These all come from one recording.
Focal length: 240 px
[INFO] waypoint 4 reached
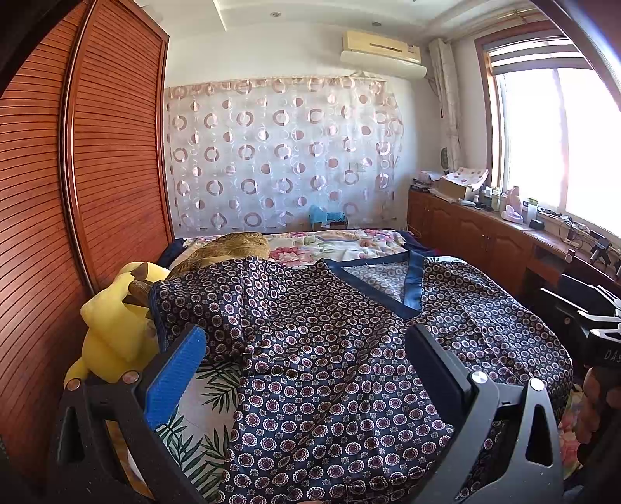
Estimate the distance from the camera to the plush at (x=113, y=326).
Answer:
approx. 38 cm
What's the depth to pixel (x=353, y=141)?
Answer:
approx. 194 cm
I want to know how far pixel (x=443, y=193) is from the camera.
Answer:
approx. 171 cm
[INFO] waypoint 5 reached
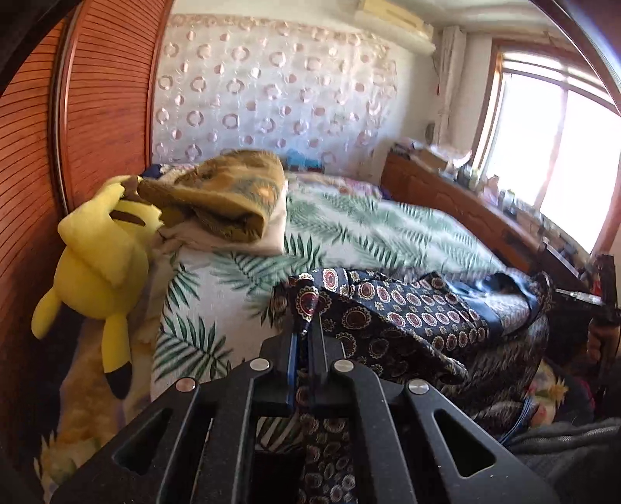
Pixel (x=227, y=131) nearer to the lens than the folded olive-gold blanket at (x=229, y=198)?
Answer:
no
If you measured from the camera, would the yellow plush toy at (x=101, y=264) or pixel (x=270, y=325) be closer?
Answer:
pixel (x=270, y=325)
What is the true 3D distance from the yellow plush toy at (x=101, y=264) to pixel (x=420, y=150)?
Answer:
approx. 225 cm
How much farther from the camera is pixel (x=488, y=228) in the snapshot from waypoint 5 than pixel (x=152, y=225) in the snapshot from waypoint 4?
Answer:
18 cm
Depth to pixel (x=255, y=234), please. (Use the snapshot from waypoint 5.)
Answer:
approx. 28 cm
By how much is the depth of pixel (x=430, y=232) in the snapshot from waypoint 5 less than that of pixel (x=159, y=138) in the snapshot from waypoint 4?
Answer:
54 cm
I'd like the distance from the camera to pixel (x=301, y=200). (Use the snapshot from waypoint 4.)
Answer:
approx. 213 cm
